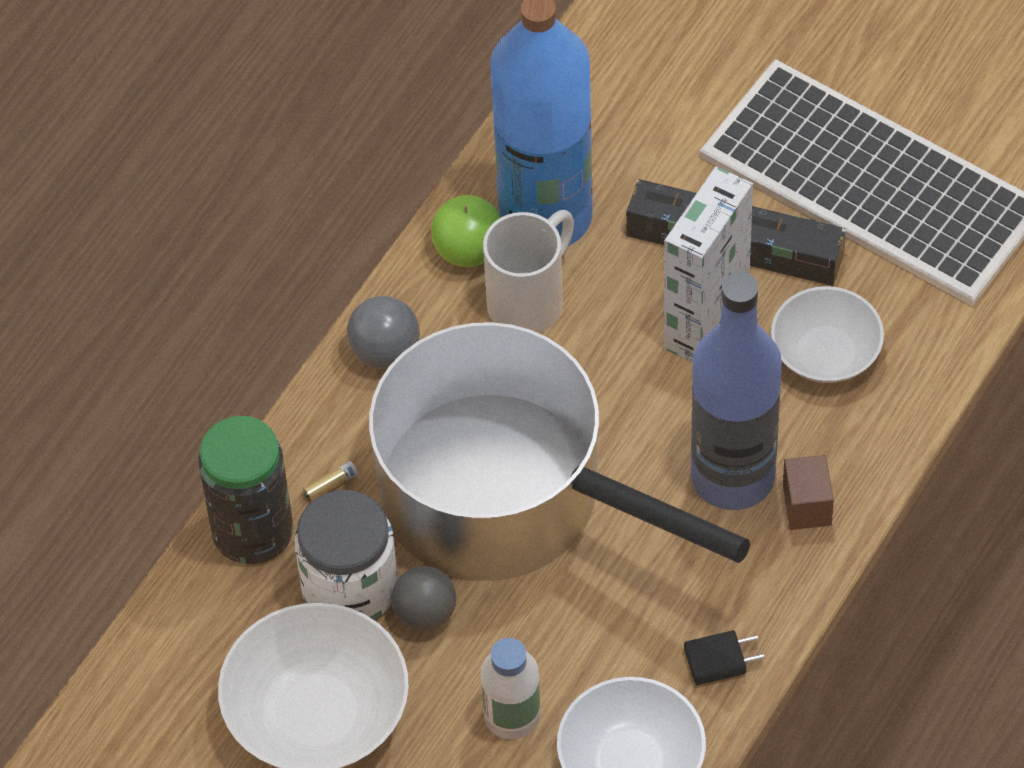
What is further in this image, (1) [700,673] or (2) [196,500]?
(2) [196,500]

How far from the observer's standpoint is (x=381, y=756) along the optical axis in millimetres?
3374

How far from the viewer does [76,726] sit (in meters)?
3.40

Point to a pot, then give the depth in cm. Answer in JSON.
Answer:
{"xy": [501, 455], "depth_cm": 352.7}

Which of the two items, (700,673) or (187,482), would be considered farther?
(187,482)

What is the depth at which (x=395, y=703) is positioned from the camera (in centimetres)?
336.5

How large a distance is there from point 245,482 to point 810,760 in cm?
113.6

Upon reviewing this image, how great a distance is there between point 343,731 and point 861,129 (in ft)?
2.57

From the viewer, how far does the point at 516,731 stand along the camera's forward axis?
3367 mm

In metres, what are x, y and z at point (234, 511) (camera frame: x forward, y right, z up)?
(3.396, -0.240, -0.110)

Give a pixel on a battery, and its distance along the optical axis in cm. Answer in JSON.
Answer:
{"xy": [330, 481], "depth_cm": 350.7}

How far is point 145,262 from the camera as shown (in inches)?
184.01

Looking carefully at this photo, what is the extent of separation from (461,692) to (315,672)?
128 millimetres

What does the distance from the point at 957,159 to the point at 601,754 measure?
0.70m

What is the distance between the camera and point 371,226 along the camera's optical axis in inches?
184.73

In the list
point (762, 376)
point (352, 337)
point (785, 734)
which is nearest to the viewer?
point (762, 376)

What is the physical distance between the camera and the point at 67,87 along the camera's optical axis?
4.82 meters

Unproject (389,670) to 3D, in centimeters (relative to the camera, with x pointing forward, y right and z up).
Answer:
(338.6, -10.6, -24.7)

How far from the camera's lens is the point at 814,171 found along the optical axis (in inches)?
144.55
